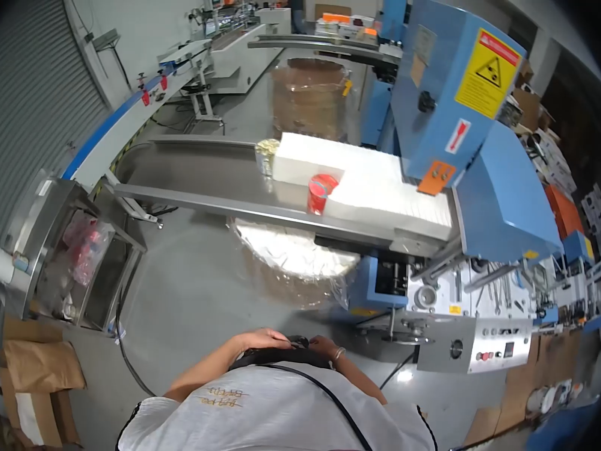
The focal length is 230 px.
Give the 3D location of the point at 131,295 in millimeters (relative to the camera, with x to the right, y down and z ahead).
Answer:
(-1224, 506, 1300)

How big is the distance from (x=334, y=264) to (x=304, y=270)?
11.9 cm

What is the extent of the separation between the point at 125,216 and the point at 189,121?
1334mm

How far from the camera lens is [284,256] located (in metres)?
0.85

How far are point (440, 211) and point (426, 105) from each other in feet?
1.06

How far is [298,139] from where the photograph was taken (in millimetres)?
687

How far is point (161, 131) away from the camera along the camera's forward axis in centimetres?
226.0

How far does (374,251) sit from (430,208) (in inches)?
9.24

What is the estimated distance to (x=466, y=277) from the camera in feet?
2.42

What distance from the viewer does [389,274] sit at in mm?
1070

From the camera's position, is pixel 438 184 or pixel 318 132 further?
pixel 318 132

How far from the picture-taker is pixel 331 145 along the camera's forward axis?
0.68 metres

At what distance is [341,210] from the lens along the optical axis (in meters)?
0.61

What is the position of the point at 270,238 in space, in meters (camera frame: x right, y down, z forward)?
(-0.119, 0.049, 0.910)

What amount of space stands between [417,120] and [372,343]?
1.26m

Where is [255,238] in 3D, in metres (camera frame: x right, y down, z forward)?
(-0.176, 0.052, 0.901)

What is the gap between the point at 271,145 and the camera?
0.70 m

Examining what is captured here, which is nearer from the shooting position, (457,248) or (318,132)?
(457,248)

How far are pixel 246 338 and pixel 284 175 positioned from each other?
19.17 inches

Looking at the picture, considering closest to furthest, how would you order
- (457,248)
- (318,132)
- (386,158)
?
(457,248)
(386,158)
(318,132)

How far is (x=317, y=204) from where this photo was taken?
0.66 m

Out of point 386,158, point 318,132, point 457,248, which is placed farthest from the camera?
point 318,132
